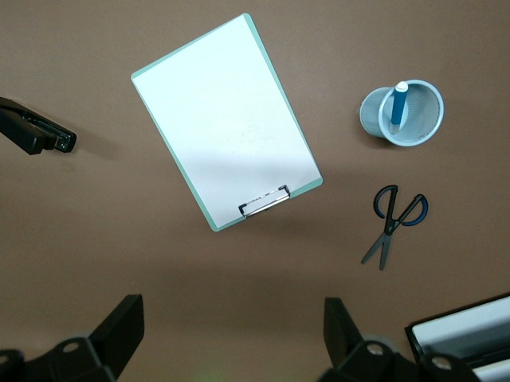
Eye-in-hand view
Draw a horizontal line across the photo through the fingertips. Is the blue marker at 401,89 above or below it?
above
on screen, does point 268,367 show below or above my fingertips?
below
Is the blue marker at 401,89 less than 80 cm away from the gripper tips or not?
yes
